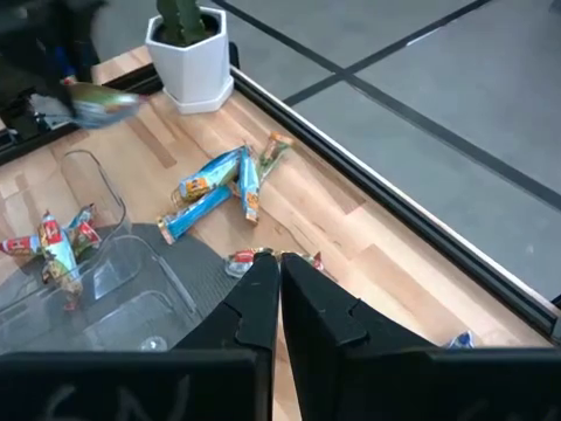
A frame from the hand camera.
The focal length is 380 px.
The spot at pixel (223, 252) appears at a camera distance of 509 mm.
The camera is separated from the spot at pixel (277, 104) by 673 mm.
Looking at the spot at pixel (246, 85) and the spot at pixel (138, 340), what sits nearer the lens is the spot at pixel (138, 340).
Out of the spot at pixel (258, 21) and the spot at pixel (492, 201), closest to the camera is the spot at pixel (492, 201).
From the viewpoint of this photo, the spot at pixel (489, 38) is 2356 mm away.
